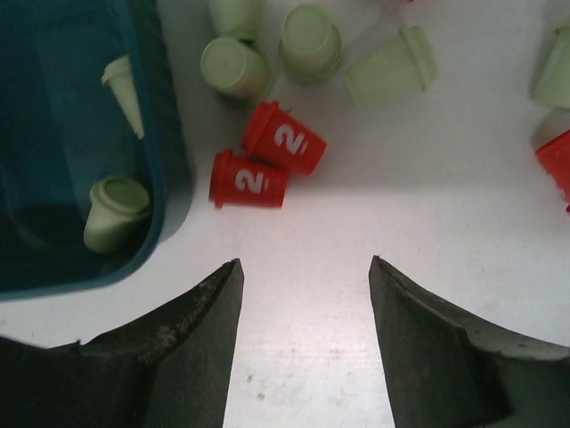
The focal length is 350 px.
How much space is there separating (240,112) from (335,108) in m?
0.059

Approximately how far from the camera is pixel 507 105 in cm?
19.7

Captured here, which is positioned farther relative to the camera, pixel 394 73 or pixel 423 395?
pixel 394 73

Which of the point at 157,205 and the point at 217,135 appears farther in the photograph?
the point at 217,135

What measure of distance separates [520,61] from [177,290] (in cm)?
25.4

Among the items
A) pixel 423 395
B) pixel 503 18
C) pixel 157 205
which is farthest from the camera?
pixel 503 18

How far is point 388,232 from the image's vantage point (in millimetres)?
216

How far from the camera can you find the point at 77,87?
0.231m

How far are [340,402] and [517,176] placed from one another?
183 millimetres

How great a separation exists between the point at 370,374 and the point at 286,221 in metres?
0.117

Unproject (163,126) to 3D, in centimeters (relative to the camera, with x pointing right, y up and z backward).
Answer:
(-6.3, 4.6, -18.0)

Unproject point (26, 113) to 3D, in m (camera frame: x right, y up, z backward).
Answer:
(-0.180, 0.071, -0.239)

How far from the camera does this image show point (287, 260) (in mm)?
228

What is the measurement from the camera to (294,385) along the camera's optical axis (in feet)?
0.788

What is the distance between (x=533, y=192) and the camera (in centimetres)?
20.1

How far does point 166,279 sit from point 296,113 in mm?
142

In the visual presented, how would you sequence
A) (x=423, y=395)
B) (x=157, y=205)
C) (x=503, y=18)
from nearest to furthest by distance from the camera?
1. (x=423, y=395)
2. (x=157, y=205)
3. (x=503, y=18)

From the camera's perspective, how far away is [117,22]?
0.221 m

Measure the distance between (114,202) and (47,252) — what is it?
8.7 cm

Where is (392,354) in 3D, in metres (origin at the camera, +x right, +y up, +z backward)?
(0.035, -0.046, -0.115)

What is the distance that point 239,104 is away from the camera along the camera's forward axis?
0.219m

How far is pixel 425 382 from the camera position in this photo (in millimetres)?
88

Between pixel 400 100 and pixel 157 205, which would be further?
pixel 400 100
